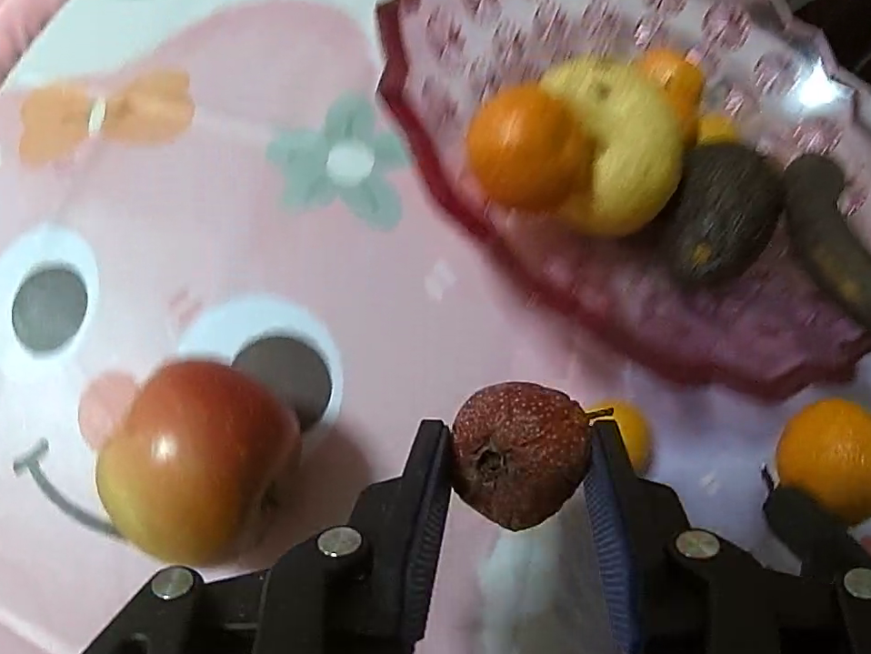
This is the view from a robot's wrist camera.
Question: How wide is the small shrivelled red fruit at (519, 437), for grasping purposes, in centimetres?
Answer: I'd estimate 2.7 centimetres.

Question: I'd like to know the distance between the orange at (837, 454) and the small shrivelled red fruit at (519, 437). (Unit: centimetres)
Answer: Around 9.0 centimetres.

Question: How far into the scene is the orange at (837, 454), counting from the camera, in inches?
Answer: The camera is 5.0 inches from the orange at (837, 454).

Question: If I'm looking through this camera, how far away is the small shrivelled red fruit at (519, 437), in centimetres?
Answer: Approximately 10.7 centimetres.

